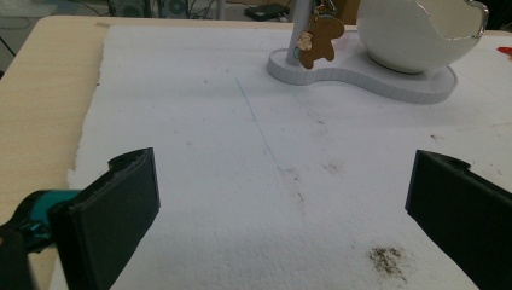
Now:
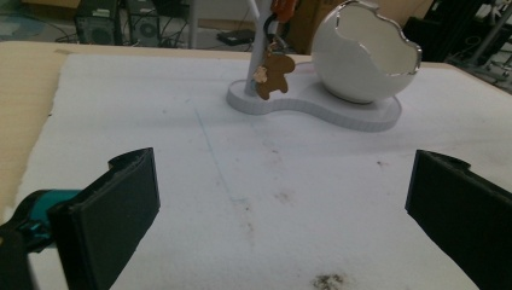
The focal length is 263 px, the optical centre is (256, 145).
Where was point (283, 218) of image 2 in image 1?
[333, 189]
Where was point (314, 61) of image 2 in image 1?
[360, 27]
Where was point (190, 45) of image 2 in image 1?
[217, 21]
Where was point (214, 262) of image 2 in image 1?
[266, 230]
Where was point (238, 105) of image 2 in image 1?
[280, 75]
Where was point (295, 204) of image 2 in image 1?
[345, 176]
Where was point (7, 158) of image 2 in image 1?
[64, 126]
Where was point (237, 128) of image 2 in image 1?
[280, 98]
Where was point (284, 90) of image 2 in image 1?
[330, 58]
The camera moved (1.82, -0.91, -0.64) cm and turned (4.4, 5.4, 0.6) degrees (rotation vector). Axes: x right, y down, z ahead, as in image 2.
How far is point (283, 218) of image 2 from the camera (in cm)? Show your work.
Match in image 1: (333, 189)
Lens distortion: small
Corrected for the turn = (333, 189) rotated by (-4.4, -5.4, -0.6) degrees = (308, 208)
Shift in x = 308 - 283 = 25 px
Pixels from centre = 308 - 256 = 52 px
Depth = (focal length × move right - pixels from centre × move ahead) / shift = (263 × 1.82 - 52 × (-0.64)) / 25 = (478.66 - (-33.28)) / 25 = 511.94 / 25 = 20.5 cm
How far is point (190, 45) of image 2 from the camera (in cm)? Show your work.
Match in image 1: (217, 21)
Lens distortion: small
Corrected for the turn = (217, 21) rotated by (-4.4, -5.4, -0.6) degrees = (192, 43)
Shift in x = 192 - 190 = 2 px, too small to triangulate
Estimated depth ≈ 178.5 cm
